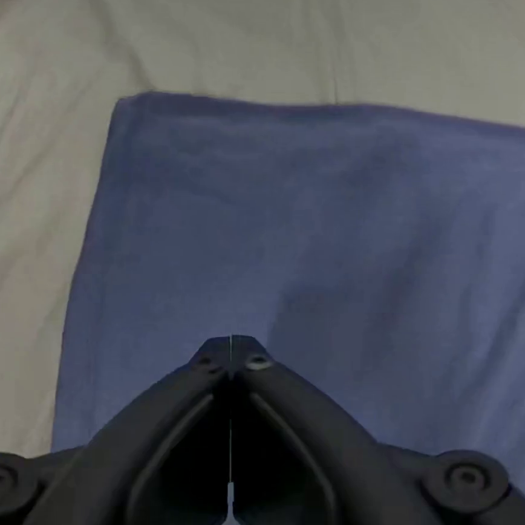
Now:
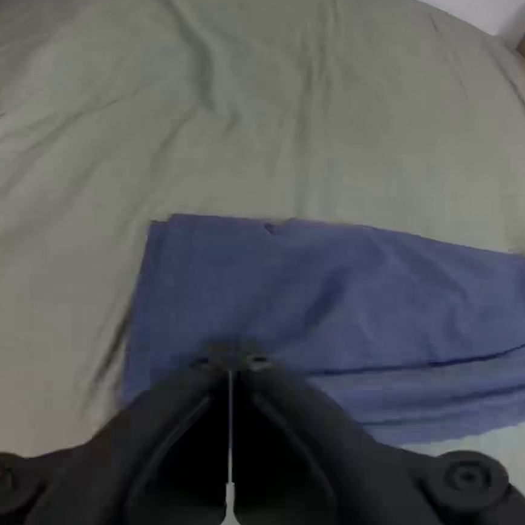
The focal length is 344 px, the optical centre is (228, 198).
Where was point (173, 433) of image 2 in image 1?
on the gripper
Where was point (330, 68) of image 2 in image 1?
[352, 59]
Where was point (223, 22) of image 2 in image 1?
[173, 12]
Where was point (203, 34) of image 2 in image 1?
[138, 40]
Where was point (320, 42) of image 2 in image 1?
[329, 15]
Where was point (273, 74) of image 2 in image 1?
[255, 93]
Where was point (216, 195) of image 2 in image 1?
hidden
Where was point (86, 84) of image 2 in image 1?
out of view
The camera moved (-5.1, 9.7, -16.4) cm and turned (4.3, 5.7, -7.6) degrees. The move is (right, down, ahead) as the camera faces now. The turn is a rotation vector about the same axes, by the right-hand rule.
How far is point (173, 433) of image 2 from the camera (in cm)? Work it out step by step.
Same point in image 1: it moves with the camera, so can't triangulate
Depth ~ 6.3 cm
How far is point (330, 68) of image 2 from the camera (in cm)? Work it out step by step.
Same point in image 1: (352, 59)
Lens distortion: too large to triangulate
Depth ~ 43.3 cm
